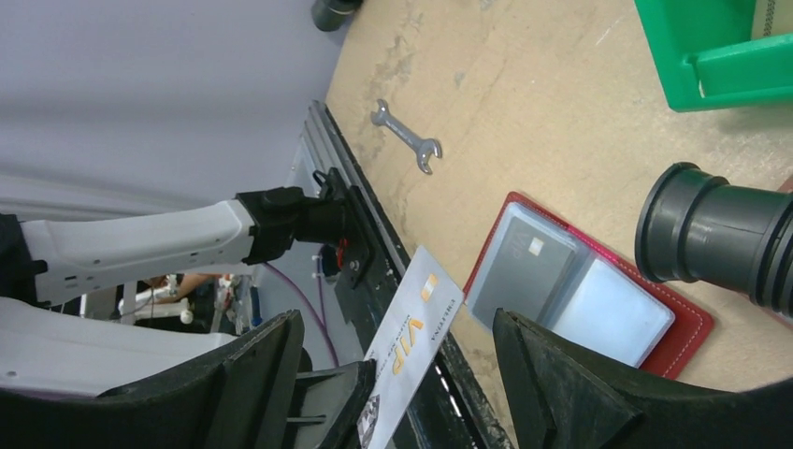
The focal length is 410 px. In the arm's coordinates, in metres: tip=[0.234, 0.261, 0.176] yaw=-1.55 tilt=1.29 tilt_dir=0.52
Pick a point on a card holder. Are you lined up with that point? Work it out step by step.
Card holder: at (684, 336)
Going straight down, the gripper lands at: (628, 330)
Offset right in the picture ≈ 0.023 m
Offset up in the picture ≈ -0.004 m
Picture right, in the arm's axes = (cos(yaw), sin(yaw)) = (cos(-1.55), sin(-1.55)) = (0.021, -1.000)
Picture up, in the arm's axes = (-sin(yaw), cos(yaw)) = (1.000, 0.021)
Move = offset right × picture right + offset up × picture up = 0.023 × (0.021, -1.000) + (-0.004) × (1.000, 0.021) = (-0.004, -0.023) m
Goal = tip + move = (0.234, 0.261) + (-0.004, -0.023) = (0.230, 0.238) m
Distance to move = √((-0.004)² + (-0.023)²) = 0.023 m
Lined up (within 0.02 m)? 0.023 ≥ 0.02, so no
